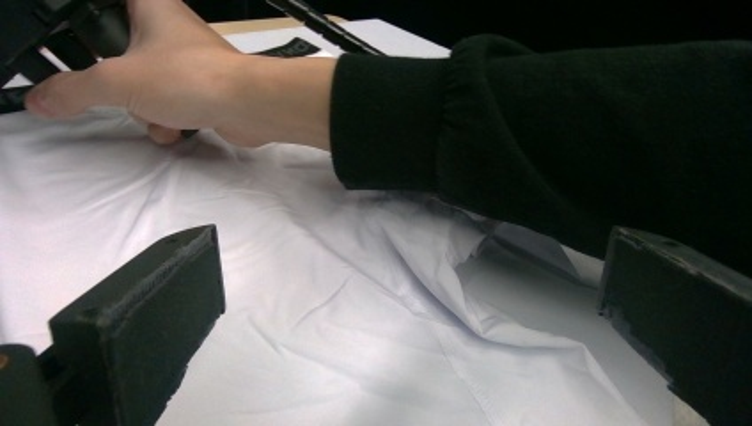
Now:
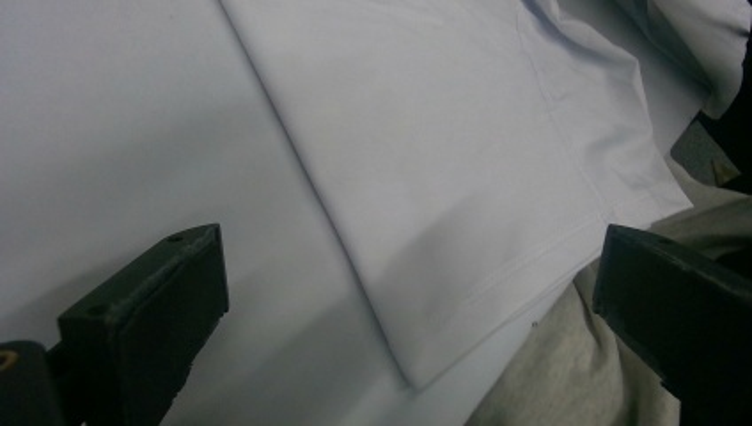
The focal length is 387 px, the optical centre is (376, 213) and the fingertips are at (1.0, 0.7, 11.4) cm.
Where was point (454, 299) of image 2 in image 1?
out of view
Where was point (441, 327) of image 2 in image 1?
out of view
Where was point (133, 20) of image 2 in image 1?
out of view
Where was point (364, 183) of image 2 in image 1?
out of view
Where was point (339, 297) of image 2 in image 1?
out of view
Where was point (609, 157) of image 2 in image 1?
out of view
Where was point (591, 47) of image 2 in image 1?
[528, 344]
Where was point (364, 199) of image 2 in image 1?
out of view
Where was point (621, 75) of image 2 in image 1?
[576, 363]
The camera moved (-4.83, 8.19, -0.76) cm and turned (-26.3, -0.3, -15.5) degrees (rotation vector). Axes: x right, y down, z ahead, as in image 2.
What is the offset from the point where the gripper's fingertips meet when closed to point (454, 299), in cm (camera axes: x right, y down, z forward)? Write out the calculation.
Same point in image 1: out of view, so can't triangulate
Depth by eye ≈ 13.5 cm
Right of the camera = (x − centre x) × depth ÷ focal length = (454 − 376) × 13.5 ÷ 387 = 2.7 cm
Down from the camera = (y − centre y) × depth ÷ focal length = (299 − 213) × 13.5 ÷ 387 = 3.0 cm
Offset = (right, down, depth) − fingertips = (2.7, 3.0, 13.5) − (1.0, 0.7, 11.4) = (1.7, 2.3, 2.1) cm
Would the fingertips close on that exact spot? no
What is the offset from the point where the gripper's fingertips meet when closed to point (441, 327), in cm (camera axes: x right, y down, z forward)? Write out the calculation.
Same point in image 1: out of view, so can't triangulate
Depth by eye ≈ 13.0 cm
Right of the camera = (x − centre x) × depth ÷ focal length = (441 − 376) × 13.0 ÷ 387 = 2.2 cm
Down from the camera = (y − centre y) × depth ÷ focal length = (327 − 213) × 13.0 ÷ 387 = 3.8 cm
Offset = (right, down, depth) − fingertips = (2.2, 3.8, 13.0) − (1.0, 0.7, 11.4) = (1.2, 3.1, 1.6) cm
Would the fingertips close on that exact spot? no
